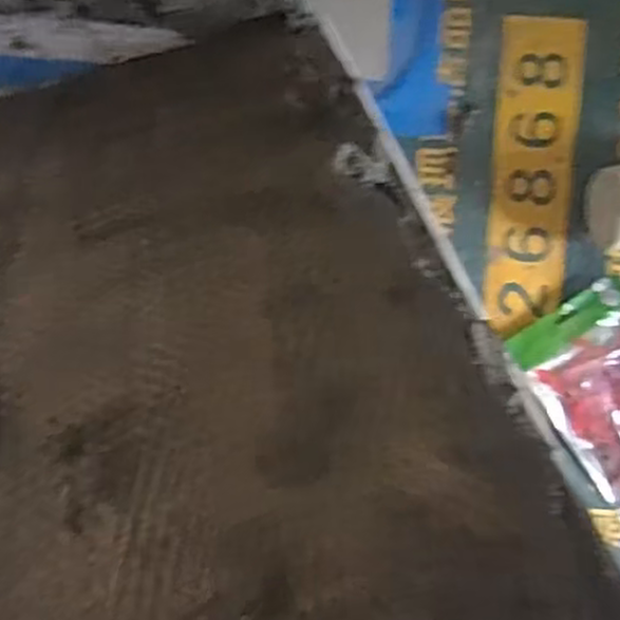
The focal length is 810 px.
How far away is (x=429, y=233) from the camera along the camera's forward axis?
1.459 ft

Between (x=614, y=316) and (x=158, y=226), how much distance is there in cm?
41.0

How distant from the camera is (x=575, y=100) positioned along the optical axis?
2.321 ft

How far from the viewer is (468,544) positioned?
0.298m

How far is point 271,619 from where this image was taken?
28.8 cm

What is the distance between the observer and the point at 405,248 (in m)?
0.431

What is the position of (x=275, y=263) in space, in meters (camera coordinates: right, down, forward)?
(-0.019, -0.025, 0.446)

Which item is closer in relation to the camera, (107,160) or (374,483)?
(374,483)

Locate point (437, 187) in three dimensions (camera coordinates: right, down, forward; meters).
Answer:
(0.108, -0.103, 0.700)

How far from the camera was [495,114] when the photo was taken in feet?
2.312

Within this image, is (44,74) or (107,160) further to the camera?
(44,74)

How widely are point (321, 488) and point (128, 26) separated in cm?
48.8

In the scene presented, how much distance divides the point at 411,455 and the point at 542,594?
7.8 centimetres

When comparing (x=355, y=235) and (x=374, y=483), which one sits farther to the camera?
(x=355, y=235)

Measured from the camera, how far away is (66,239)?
0.497 meters

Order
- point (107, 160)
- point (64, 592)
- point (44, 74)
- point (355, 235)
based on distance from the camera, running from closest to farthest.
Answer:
point (64, 592)
point (355, 235)
point (107, 160)
point (44, 74)

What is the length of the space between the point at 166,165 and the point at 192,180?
0.102 feet

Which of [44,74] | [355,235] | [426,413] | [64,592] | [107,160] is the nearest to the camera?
[64,592]

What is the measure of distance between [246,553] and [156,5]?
1.600 feet

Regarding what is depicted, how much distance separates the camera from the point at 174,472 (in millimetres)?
348

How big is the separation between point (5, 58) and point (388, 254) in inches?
17.41

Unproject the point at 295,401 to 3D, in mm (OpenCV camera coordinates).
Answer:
(-7, 42, 368)

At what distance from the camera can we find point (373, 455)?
0.338 meters
